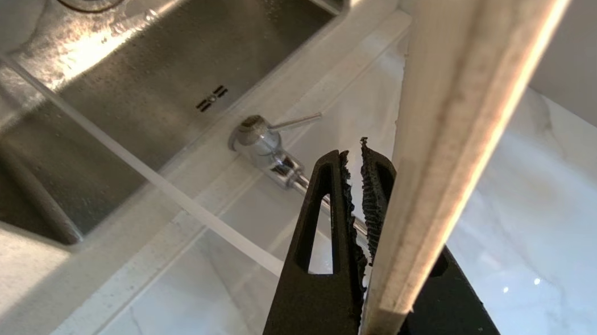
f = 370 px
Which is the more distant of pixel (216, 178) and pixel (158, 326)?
pixel (216, 178)

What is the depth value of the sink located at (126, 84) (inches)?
21.6 in

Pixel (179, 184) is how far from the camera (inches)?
20.8 in

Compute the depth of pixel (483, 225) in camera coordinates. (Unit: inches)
22.0 in

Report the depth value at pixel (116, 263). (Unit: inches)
20.1 in

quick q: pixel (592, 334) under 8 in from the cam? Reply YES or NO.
NO

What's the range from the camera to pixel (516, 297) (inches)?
20.2 in

